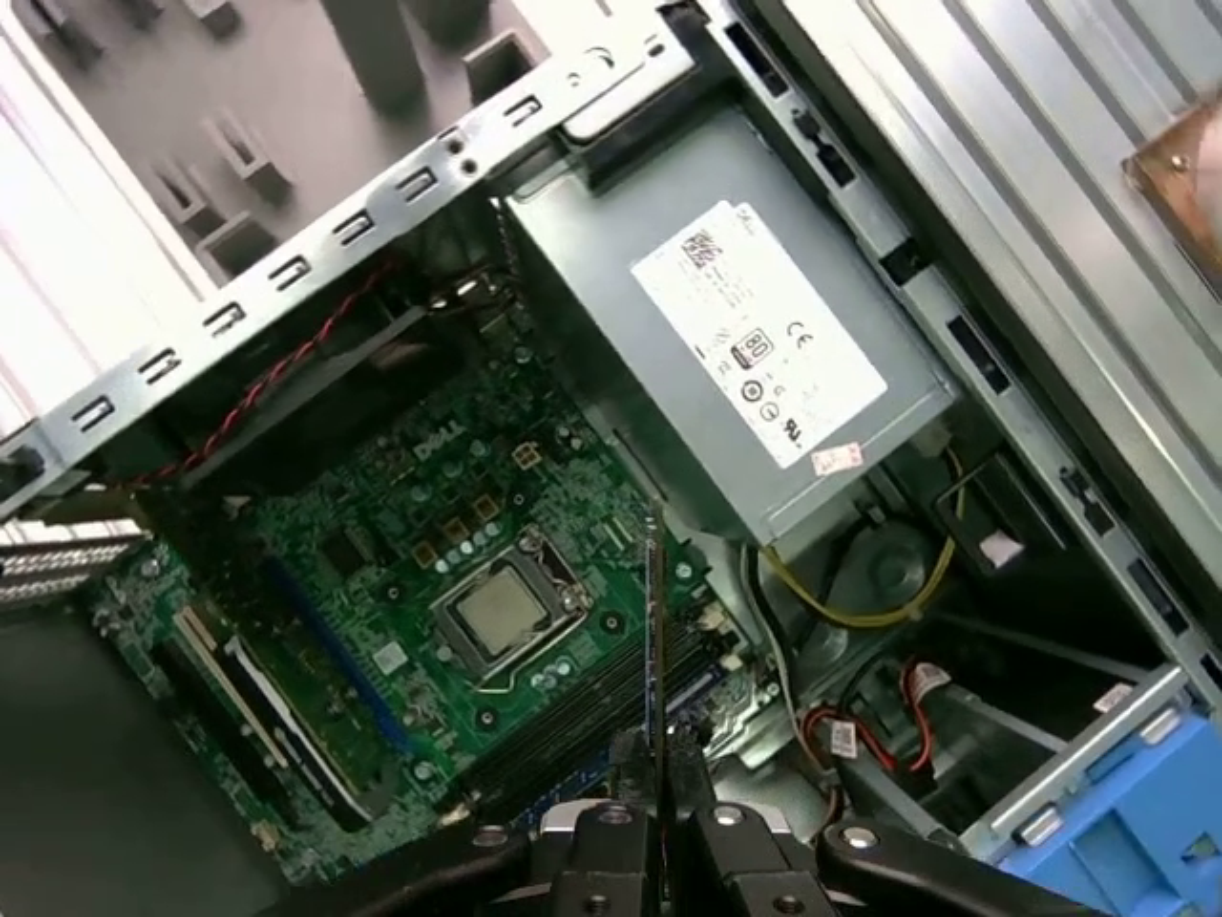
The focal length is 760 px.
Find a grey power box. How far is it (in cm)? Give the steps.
Pixel: (757, 367)
Endpoints: (618, 185), (846, 482)
Apparent span = sqrt((846 - 618)^2 + (482 - 185)^2) = 374 px
True span ≈ 11.5 cm
Depth = focal length * true span / apparent span = 760 * 11.5 / 374 = 23.4 cm
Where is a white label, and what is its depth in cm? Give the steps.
Pixel: (722, 281)
Endpoints: (684, 230), (835, 429)
Apparent span = sqrt((835 - 684)^2 + (429 - 230)^2) = 250 px
True span ≈ 7.7 cm
Depth = focal length * true span / apparent span = 760 * 7.7 / 250 = 23.4 cm
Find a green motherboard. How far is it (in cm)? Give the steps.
Pixel: (451, 577)
Endpoints: (184, 731), (618, 460)
Apparent span = sqrt((618 - 184)^2 + (731 - 460)^2) = 512 px
True span ≈ 24.2 cm
Depth = focal length * true span / apparent span = 760 * 24.2 / 512 = 35.9 cm
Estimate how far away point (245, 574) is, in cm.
32.6
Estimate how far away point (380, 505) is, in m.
0.364
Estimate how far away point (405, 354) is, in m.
0.274
